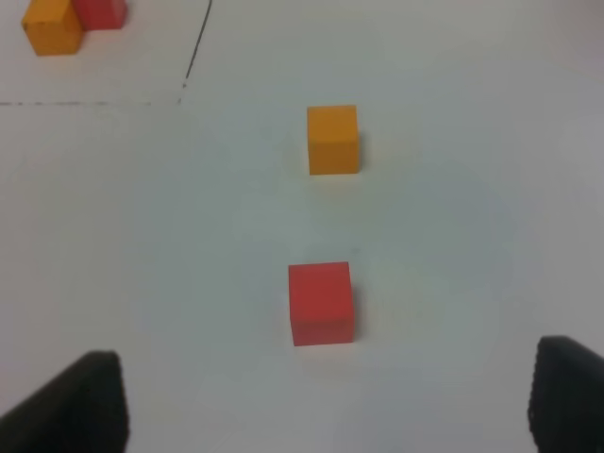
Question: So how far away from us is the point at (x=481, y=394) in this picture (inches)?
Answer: Depth: 13.9in.

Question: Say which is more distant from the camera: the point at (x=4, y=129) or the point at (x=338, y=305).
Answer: The point at (x=4, y=129), it's more distant.

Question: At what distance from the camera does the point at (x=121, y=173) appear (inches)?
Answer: It's about 18.0in away.

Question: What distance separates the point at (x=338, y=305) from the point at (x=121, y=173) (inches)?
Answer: 8.6in or so.

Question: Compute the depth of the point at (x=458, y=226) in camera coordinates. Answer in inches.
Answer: Maybe 16.9in.

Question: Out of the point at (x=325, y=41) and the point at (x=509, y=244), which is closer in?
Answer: The point at (x=509, y=244), it seems.

